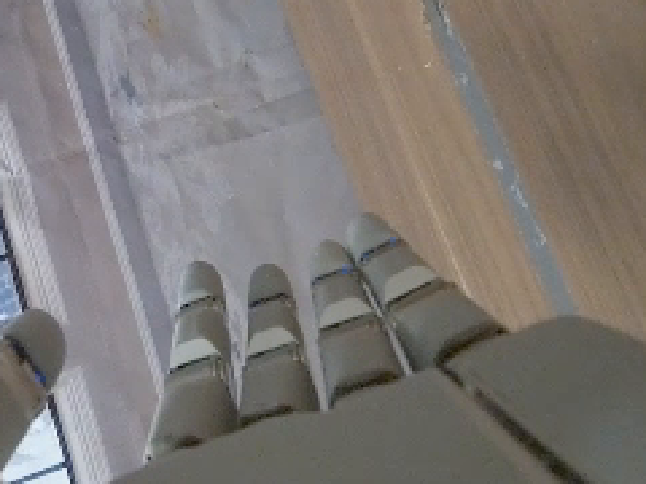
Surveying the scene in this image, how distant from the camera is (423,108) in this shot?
1.117 ft

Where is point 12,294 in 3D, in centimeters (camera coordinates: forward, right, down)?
(47.9, -27.2, 4.2)

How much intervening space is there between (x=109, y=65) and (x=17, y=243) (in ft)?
0.564

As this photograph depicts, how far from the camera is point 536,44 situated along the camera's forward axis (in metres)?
0.231

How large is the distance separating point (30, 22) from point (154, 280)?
0.256m

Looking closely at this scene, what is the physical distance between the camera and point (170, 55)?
21.17 inches

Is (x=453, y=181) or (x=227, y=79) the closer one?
(x=453, y=181)

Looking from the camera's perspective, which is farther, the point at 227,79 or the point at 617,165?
the point at 227,79

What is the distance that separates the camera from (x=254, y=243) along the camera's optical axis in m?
0.522

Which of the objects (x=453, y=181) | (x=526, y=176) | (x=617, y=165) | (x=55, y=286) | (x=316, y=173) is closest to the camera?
(x=617, y=165)

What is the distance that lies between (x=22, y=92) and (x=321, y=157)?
0.914 ft

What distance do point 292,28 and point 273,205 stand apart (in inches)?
5.70

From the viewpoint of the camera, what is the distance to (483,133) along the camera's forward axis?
0.952 feet

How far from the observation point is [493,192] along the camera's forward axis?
301 millimetres

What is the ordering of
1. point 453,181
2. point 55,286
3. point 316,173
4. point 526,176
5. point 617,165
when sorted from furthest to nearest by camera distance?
point 316,173, point 55,286, point 453,181, point 526,176, point 617,165

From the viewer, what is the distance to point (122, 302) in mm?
492

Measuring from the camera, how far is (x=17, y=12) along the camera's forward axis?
20.58 inches

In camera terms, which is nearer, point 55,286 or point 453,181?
point 453,181

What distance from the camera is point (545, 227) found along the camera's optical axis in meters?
0.271

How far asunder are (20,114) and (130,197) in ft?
0.422

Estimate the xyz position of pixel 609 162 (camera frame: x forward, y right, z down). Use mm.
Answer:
(217, 86, -22)

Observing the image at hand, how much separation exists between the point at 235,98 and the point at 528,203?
32.8cm

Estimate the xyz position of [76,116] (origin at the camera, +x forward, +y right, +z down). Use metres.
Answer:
(0.513, -0.224, -0.106)
